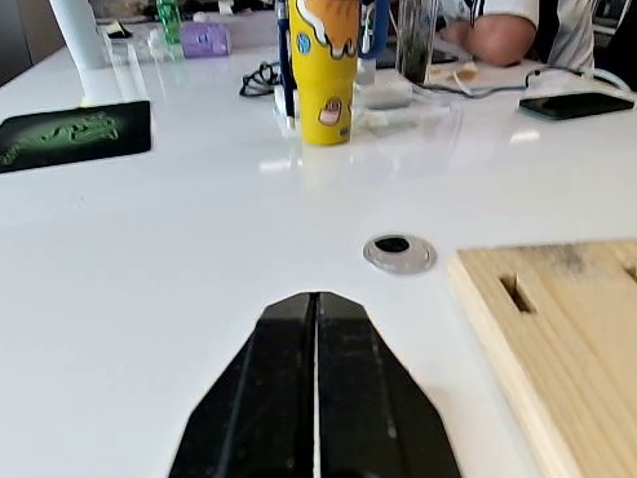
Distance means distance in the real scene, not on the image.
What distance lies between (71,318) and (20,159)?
385 millimetres

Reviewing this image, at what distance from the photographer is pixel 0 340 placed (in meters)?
0.257

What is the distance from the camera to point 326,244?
1.134ft

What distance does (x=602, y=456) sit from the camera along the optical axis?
0.159 m

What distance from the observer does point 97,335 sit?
0.851 ft

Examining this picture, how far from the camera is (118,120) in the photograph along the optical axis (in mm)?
669

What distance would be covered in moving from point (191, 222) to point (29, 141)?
395 millimetres

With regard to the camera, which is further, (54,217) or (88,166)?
(88,166)

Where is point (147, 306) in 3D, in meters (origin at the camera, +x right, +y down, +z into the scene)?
(-0.125, 0.050, 0.282)

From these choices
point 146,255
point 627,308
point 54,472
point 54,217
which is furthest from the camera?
point 54,217

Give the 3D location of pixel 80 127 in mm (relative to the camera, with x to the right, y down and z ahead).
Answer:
(-381, -177, 641)

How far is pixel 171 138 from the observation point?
1.937ft

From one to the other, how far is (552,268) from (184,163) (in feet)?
1.402

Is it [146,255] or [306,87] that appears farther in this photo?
[306,87]

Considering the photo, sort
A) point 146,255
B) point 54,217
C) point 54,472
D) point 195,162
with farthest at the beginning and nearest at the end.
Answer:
point 195,162
point 54,217
point 146,255
point 54,472

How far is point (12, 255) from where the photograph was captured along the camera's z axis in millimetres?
344

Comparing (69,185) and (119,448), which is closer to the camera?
(119,448)

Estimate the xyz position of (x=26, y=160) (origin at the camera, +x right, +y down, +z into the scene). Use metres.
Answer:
(-0.392, -0.104, 0.532)

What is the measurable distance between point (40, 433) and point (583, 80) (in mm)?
899

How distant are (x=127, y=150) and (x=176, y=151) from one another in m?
0.073

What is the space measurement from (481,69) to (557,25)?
0.282 meters

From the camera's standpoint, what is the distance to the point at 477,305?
0.242 metres

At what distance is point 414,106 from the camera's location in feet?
2.190
